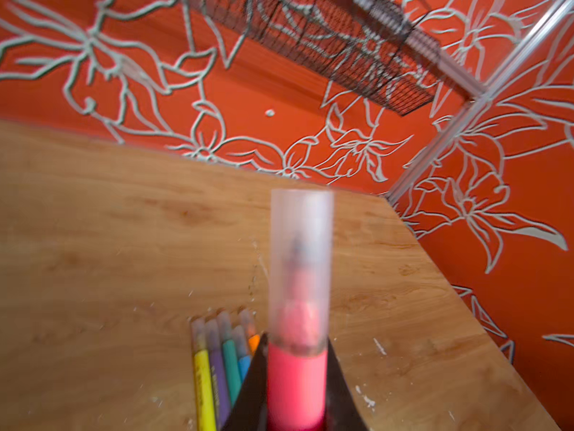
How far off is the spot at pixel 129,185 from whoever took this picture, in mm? That's 409 mm.
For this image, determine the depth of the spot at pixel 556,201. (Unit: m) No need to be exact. 0.56 m or so.
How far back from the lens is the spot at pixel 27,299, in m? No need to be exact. Approximately 0.26 m.
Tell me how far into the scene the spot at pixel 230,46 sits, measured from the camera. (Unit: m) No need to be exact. 0.44 m, roughly.
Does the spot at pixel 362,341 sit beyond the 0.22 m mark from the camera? Yes
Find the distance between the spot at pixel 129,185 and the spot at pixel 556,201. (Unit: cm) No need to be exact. Roughly 92 cm in a straight line.
